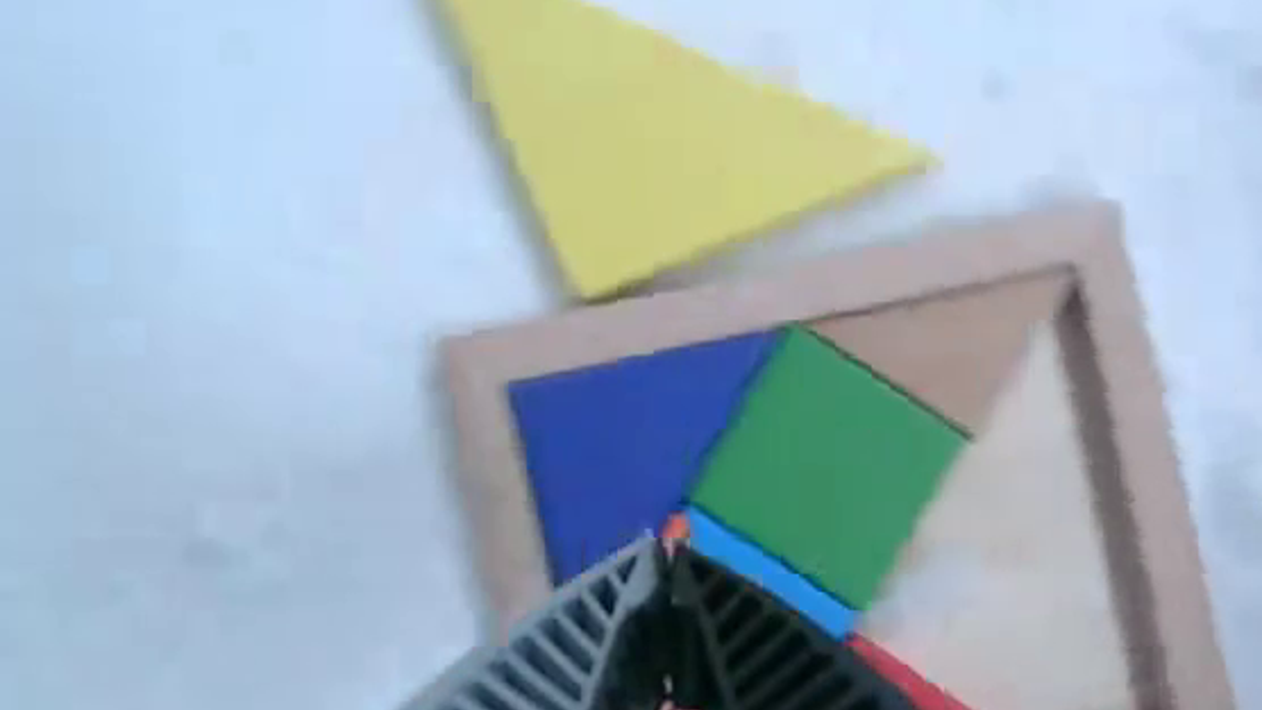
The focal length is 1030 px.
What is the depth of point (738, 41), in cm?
17.2
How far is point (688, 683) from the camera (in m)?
0.115
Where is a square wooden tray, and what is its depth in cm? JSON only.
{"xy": [1154, 529], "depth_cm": 17.1}
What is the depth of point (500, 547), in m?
0.169
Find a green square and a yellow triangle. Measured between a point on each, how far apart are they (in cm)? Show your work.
Green square: at (825, 452), depth: about 16.8 cm
Yellow triangle: at (643, 141), depth: about 17.0 cm
Difference across the image: about 5.9 cm
Depth difference = 17.0 - 16.8 = 0.2 cm
Total distance = sqrt(difference across the image^2 + depth difference^2) = sqrt(5.9^2 + 0.2^2) = 5.9 cm
